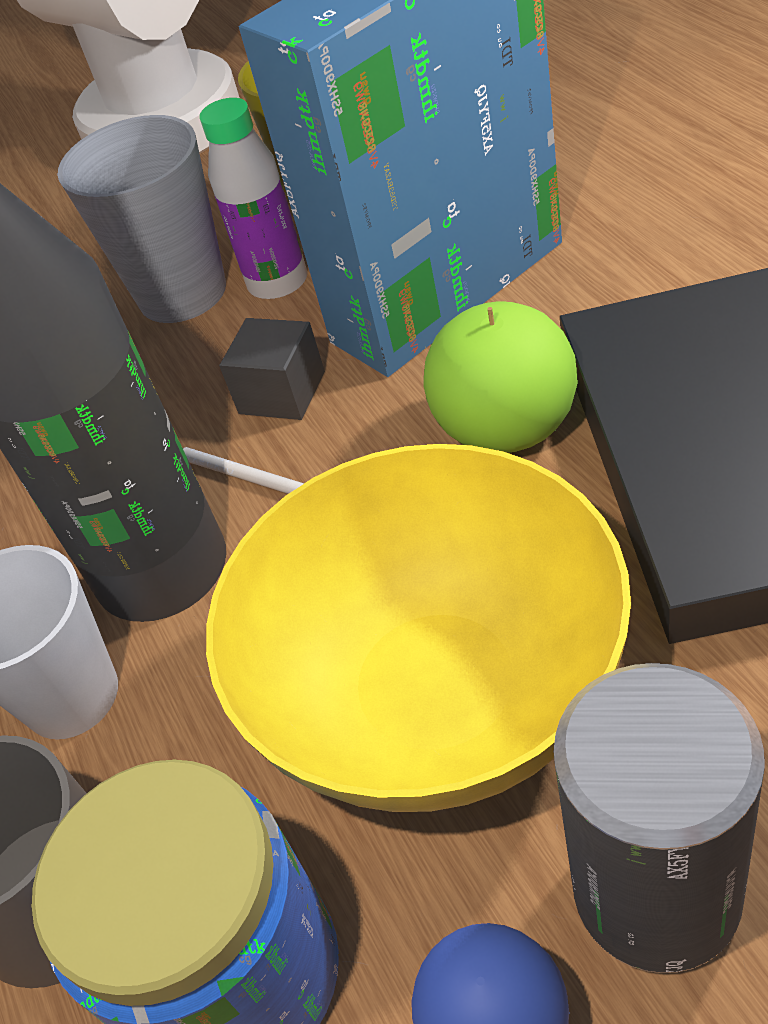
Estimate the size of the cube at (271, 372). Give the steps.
Actual size: about 5.8 cm
Endpoints: (269, 416), (275, 320)
Size in the image = sqrt((275 - 269)^2 + (416 - 320)^2) = 96 px
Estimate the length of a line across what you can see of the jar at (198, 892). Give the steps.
Actual size: about 10.6 cm
Endpoints: (32, 892), (317, 892)
Size in the image = 317 - 32 = 285 px
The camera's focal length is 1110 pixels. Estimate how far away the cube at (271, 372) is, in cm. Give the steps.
Distance from the camera = focal length * actual size / size in the image = 1110 * 5.8 / 96 = 67.1 cm
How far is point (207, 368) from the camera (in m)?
0.713
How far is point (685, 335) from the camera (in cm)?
60.7
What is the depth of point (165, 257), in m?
0.704
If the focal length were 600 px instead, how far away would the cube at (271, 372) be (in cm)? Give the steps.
Distance from the camera = focal length * actual size / size in the image = 600 * 5.8 / 96 = 36.2 cm
